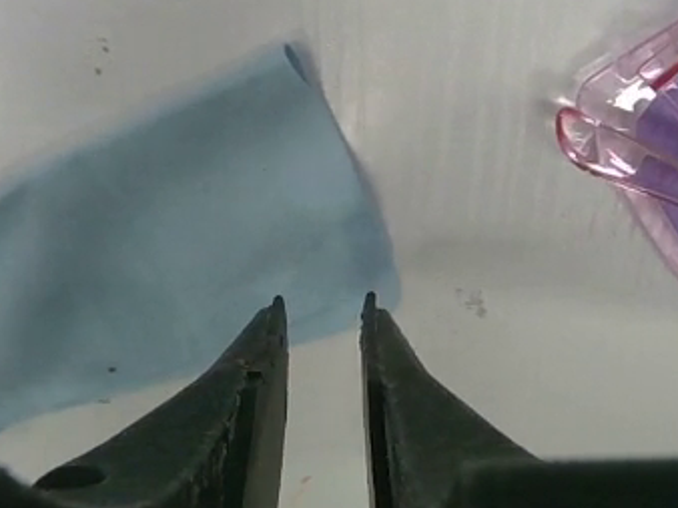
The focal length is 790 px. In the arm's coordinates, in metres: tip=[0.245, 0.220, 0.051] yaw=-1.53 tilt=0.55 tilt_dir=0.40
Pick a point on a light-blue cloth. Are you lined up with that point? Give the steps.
Light-blue cloth: at (99, 278)
Spot straight below the gripper: (364, 251)
Error right in the picture ≈ -0.069 m
Error up in the picture ≈ -0.012 m
Picture right, in the arm's axes = (cos(yaw), sin(yaw)) = (cos(-1.53), sin(-1.53)) = (0.041, -0.999)
Picture up, in the arm's axes = (-sin(yaw), cos(yaw)) = (0.999, 0.041)
Move = error right * picture right + error up * picture up = -0.069 * (0.041, -0.999) + (-0.012) * (0.999, 0.041) = (-0.015, 0.068) m
New position = tip + move = (0.245, 0.220) + (-0.015, 0.068) = (0.230, 0.288) m
Length of the move = sqrt((-0.015)^2 + 0.068^2) = 0.070 m
Lined up (within 0.02 m)? 0.070 >= 0.02, so no
